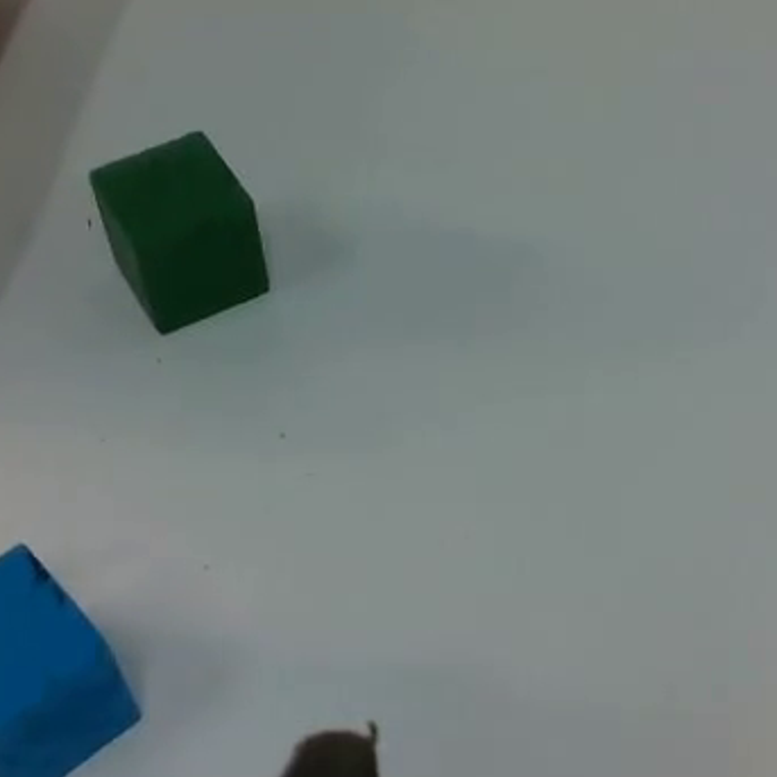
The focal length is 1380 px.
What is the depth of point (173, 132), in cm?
62.3
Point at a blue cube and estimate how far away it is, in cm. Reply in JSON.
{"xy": [10, 673], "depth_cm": 40.2}
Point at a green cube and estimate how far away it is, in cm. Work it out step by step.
Pixel: (177, 229)
Endpoints: (153, 148), (215, 313)
Size in the image = √((215 - 153)² + (313 - 148)²) = 176 px
Physical size ≈ 6.8 cm
Depth = focal length · physical size / size in the image = 1380 · 6.8 / 176 = 53.3 cm
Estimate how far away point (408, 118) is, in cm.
62.4
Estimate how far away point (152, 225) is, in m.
0.51
